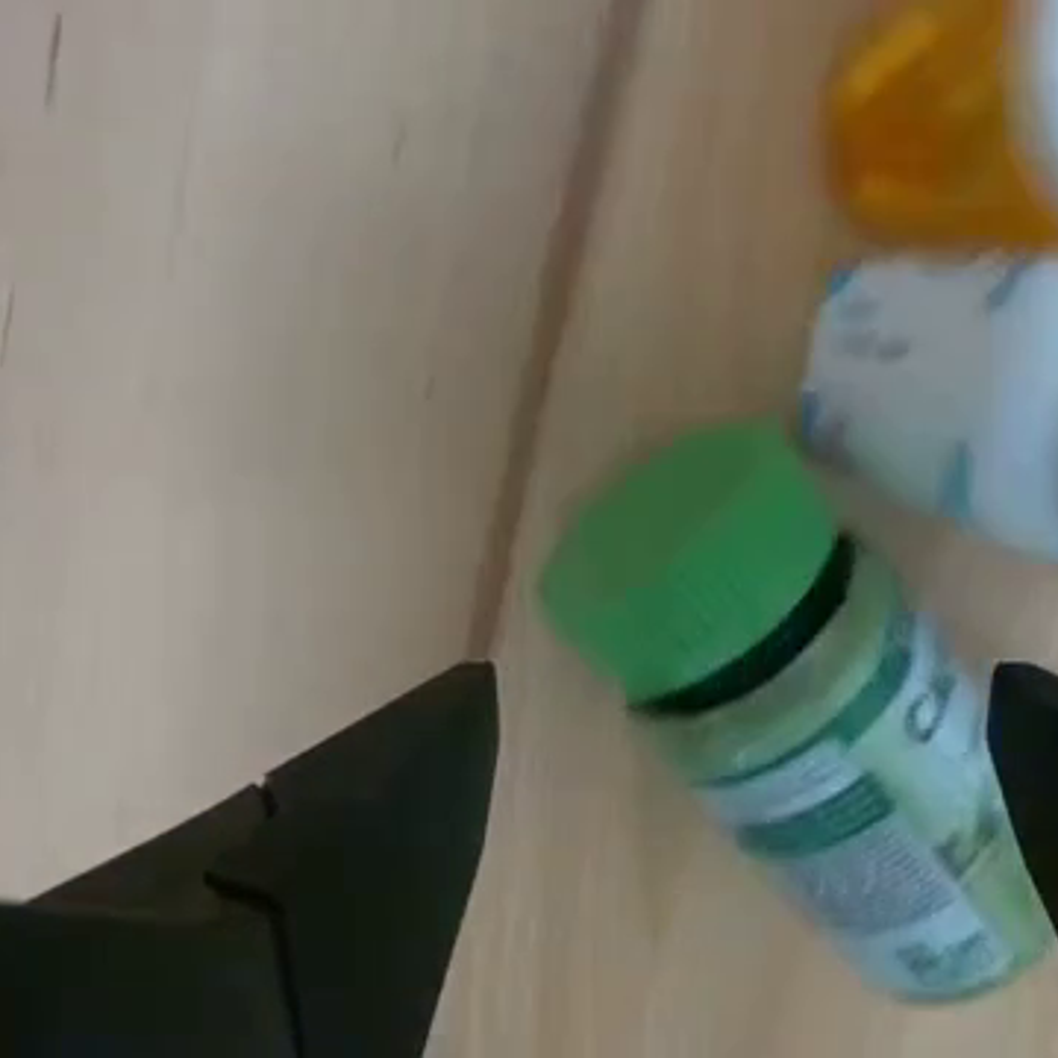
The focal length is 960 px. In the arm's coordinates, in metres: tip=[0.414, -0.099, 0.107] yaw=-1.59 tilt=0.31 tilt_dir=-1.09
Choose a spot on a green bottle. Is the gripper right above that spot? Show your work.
Green bottle: pixel (721, 601)
Going straight down, the gripper lands at: (699, 638)
Gap right in the picture ~ 0.003 m
Gap up in the picture ~ 0.005 m
Picture right, in the arm's axes = (cos(yaw), sin(yaw)) = (cos(-1.59), sin(-1.59)) = (-0.019, -1.000)
Picture up, in the arm's axes = (-sin(yaw), cos(yaw)) = (1.000, -0.019)
Move = gap right * picture right + gap up * picture up = 0.003 * (-0.019, -1.000) + 0.005 * (1.000, -0.019) = (0.005, -0.003) m
New position = tip + move = (0.414, -0.099) + (0.005, -0.003) = (0.419, -0.102) m
Distance to move = sqrt(0.005**2 + (-0.003)**2) = 0.006 m
Lined up (within 0.02 m)? 0.006 < 0.02, so yes
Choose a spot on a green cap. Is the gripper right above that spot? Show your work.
Green cap: pixel (695, 545)
Going straight down, the gripper lands at: (699, 638)
Gap right in the picture ~ 0.000 m
Gap up in the picture ~ 0.013 m
Picture right, in the arm's axes = (cos(yaw), sin(yaw)) = (cos(-1.59), sin(-1.59)) = (-0.019, -1.000)
Picture up, in the arm's axes = (-sin(yaw), cos(yaw)) = (1.000, -0.019)
Move = gap right * picture right + gap up * picture up = 0.000 * (-0.019, -1.000) + 0.013 * (1.000, -0.019) = (0.013, 0.000) m
New position = tip + move = (0.414, -0.099) + (0.013, 0.000) = (0.427, -0.099) m
Distance to move = sqrt(0.013**2 + 0.000**2) = 0.013 m
Lined up (within 0.02 m)? 0.013 < 0.02, so yes
